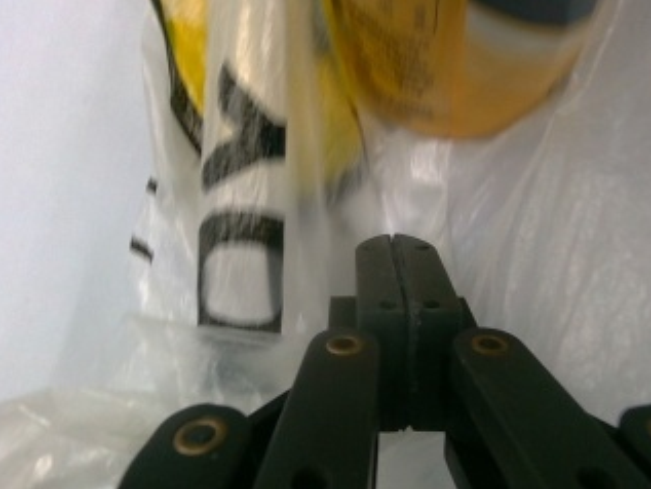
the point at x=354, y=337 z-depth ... 7.3 centimetres
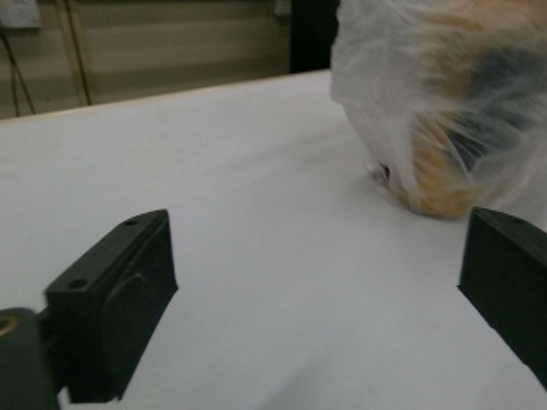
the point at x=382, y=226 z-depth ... 25.3 centimetres
